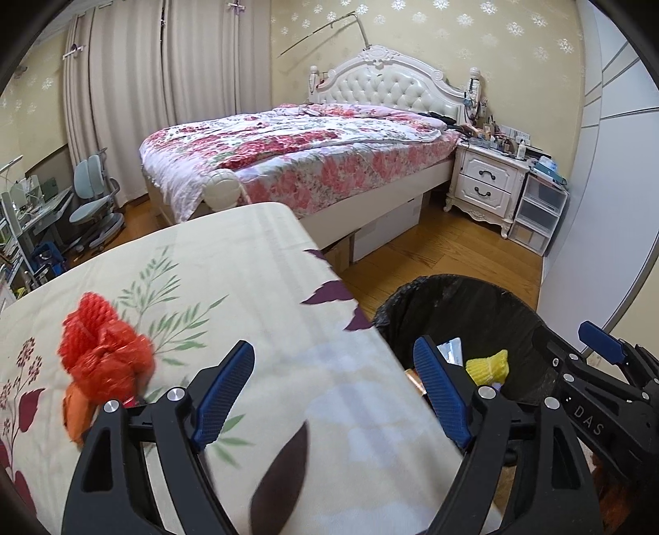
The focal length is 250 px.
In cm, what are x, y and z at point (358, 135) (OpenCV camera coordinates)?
(10.8, -55.7, 88.1)

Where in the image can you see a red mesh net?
(103, 350)

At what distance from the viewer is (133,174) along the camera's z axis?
186.4cm

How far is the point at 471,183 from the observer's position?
146.2 cm

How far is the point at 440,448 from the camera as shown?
124 millimetres

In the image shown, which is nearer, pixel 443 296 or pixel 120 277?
pixel 120 277

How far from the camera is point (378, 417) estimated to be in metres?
0.143

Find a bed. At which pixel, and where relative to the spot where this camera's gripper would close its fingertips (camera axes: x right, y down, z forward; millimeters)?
[305,159], offset (-75, -377, 549)

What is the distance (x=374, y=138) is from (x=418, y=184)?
19.03 inches

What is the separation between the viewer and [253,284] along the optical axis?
23.0cm

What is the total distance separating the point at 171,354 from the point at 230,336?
0.053m

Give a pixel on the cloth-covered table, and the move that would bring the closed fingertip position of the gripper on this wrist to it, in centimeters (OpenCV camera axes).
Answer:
(255,288), offset (-7.0, -2.4, 9.7)

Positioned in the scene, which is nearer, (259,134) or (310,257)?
(310,257)

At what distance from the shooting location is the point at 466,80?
4.342ft

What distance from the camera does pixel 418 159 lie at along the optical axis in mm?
1135

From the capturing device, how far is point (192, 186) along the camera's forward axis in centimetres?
53.3

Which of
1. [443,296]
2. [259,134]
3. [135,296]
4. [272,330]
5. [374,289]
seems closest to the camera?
[272,330]

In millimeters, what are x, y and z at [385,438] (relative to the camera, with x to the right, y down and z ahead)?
(34, 101, 132)

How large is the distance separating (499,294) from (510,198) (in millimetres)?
1474

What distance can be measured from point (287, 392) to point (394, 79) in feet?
8.062
